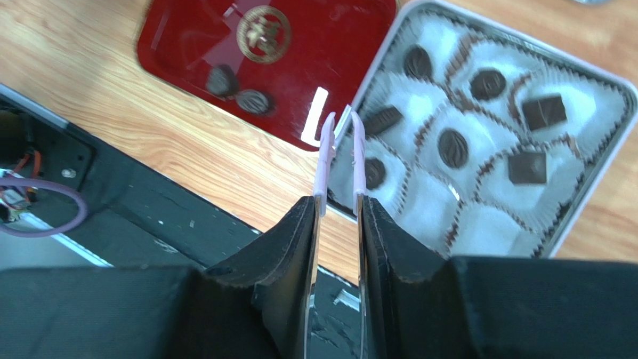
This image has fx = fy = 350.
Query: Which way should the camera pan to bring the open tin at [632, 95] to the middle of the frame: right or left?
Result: right
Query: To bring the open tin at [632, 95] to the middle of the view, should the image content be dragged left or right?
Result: left
